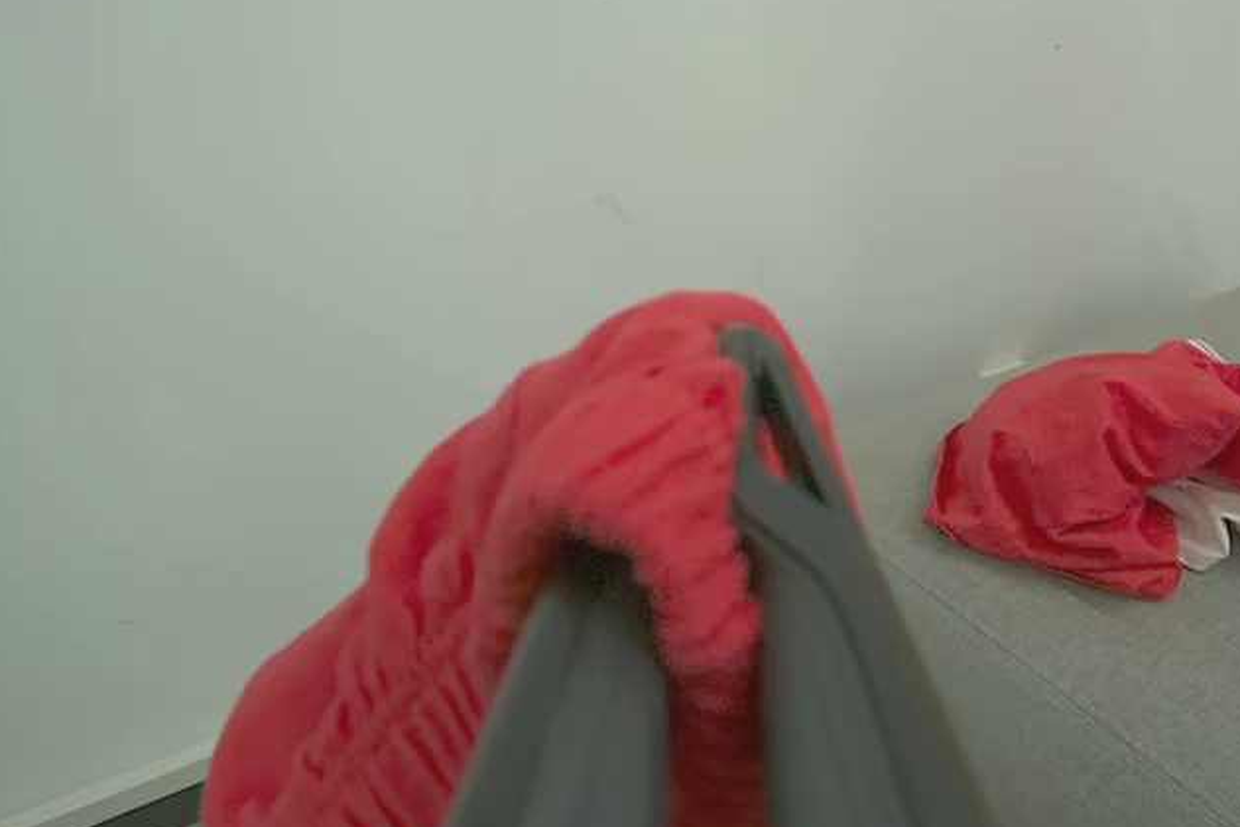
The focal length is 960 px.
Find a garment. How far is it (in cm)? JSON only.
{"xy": [1109, 430], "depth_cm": 50.8}
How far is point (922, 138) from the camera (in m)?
0.91
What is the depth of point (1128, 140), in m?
1.14
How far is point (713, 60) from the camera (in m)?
0.73
